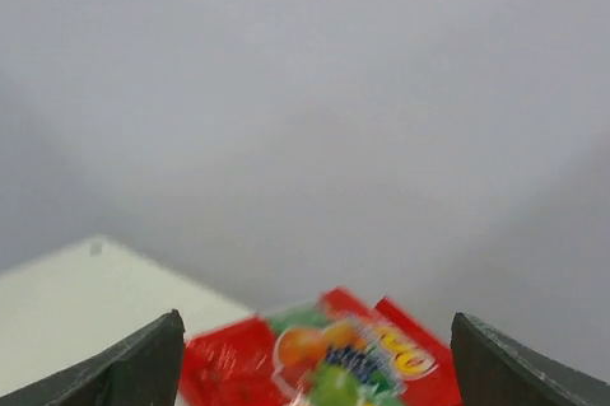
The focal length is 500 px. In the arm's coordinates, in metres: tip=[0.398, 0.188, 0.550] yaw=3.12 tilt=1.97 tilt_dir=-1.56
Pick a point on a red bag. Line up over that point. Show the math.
Red bag: at (327, 393)
Where the gripper would land: below the image
Gap right in the image ≈ 0.014 m
Gap up in the image ≈ 0.107 m
Image right, in the arm's axes = (cos(yaw), sin(yaw)) = (cos(3.12), sin(3.12)) = (-1.000, 0.022)
Image up, in the arm's axes = (-sin(yaw), cos(yaw)) = (-0.022, -1.000)
Move = gap right × image right + gap up × image up = 0.014 × (-1.000, 0.022) + 0.107 × (-0.022, -1.000) = (-0.016, -0.107) m
Target = tip + move = (0.398, 0.188) + (-0.016, -0.107) = (0.382, 0.081) m
Distance to move = √((-0.016)² + (-0.107)²) = 0.108 m
Lined up to begin with (within 0.02 m)? 0.108 ≥ 0.02, so no
